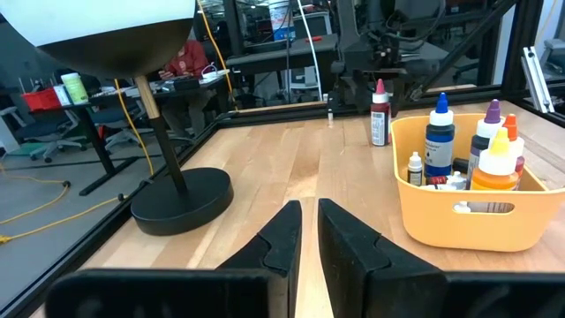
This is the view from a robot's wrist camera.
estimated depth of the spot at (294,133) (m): 0.677
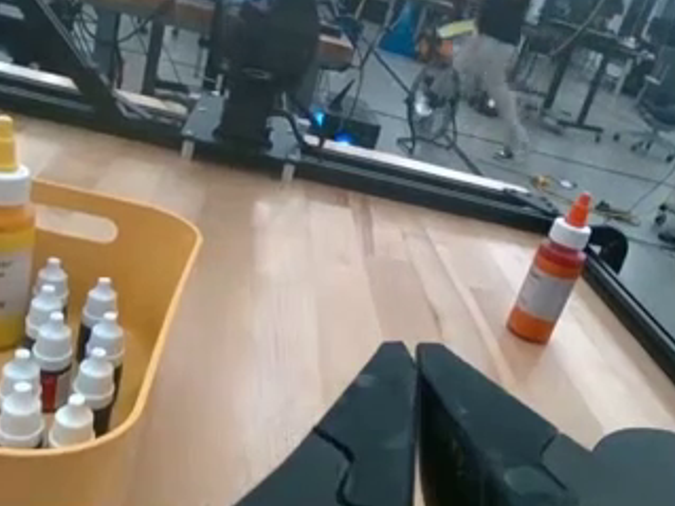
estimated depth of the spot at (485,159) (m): 3.507
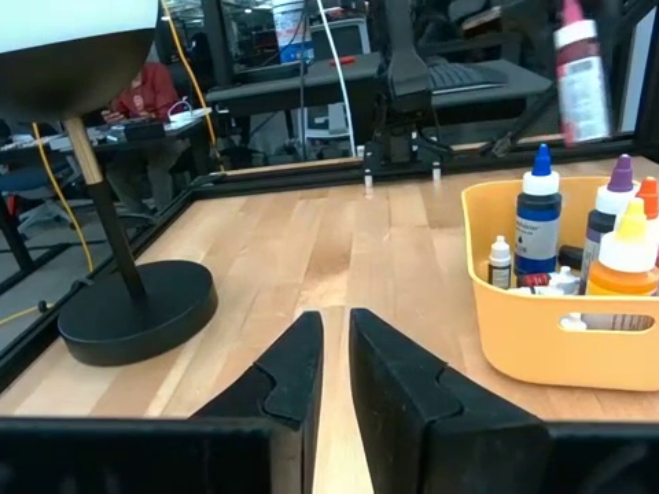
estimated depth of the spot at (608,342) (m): 0.272
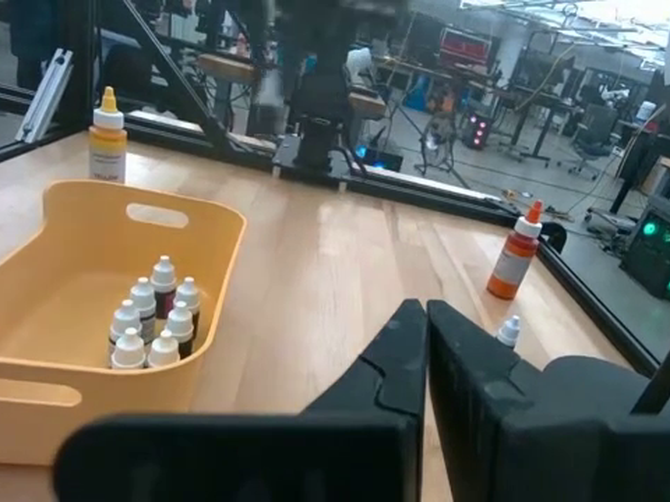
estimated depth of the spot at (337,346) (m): 0.375
